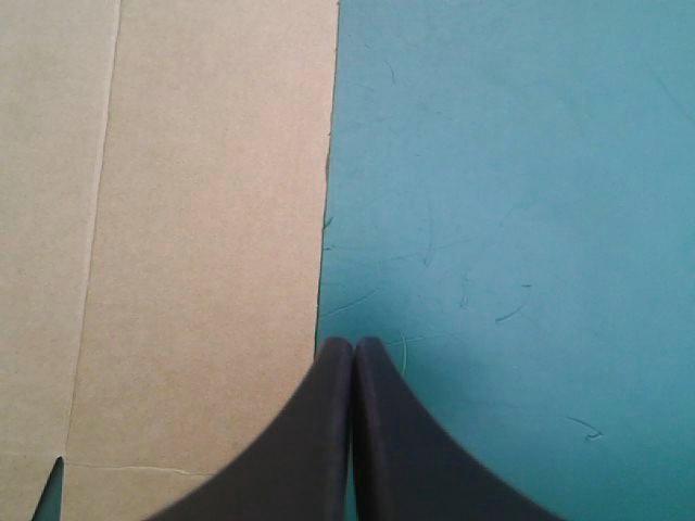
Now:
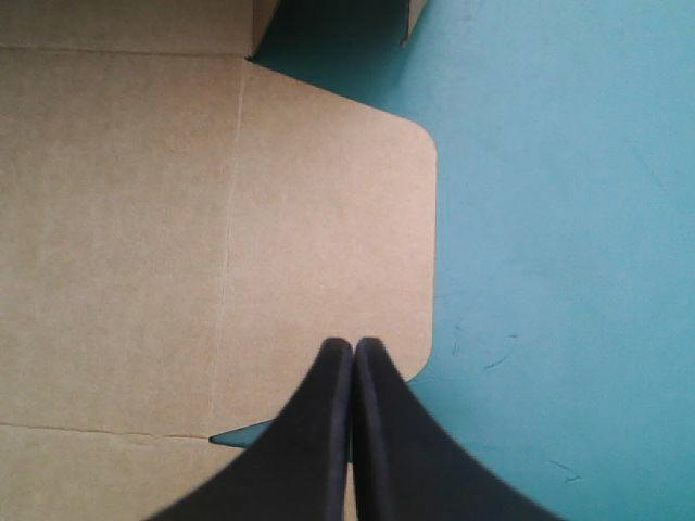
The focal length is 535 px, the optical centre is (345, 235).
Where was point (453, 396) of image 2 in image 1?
[462, 352]
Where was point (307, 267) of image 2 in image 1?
[301, 218]
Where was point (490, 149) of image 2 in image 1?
[498, 81]
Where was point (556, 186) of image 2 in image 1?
[573, 119]
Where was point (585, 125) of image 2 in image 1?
[605, 50]
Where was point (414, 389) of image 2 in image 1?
[420, 345]
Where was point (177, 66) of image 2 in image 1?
out of view
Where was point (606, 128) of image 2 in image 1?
[628, 53]
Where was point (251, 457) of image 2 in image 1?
on the gripper
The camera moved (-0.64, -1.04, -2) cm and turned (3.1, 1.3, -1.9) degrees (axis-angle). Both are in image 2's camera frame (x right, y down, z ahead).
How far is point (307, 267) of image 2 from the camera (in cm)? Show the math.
In image 1: (301, 218)
Lens distortion: small
Corrected for the turn = (301, 218) rotated by (-3.1, -1.3, 1.9) degrees = (289, 245)
Parallax in y = 245 - 267 = -22 px
Pixels from centre = 245 - 235 = 10 px
Depth = (focal length * move down - pixels from centre * move ahead) / parallax = (535 * (-1.04) - 10 * (-2)) / (-22) = (-556.4 - (-20)) / (-22) = -536.4 / (-22) = 24.4 cm
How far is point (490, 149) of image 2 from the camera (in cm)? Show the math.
In image 1: (498, 81)
Lens distortion: small
Corrected for the turn = (498, 81) rotated by (-3.1, -1.3, 1.9) degrees = (487, 118)
Parallax in y = 118 - 149 = -31 px
Pixels from centre = 118 - 235 = -117 px
Depth = (focal length * move down - pixels from centre * move ahead) / parallax = (535 * (-1.04) - (-117) * (-2)) / (-31) = (-556.4 - 234) / (-31) = -790.4 / (-31) = 25.5 cm
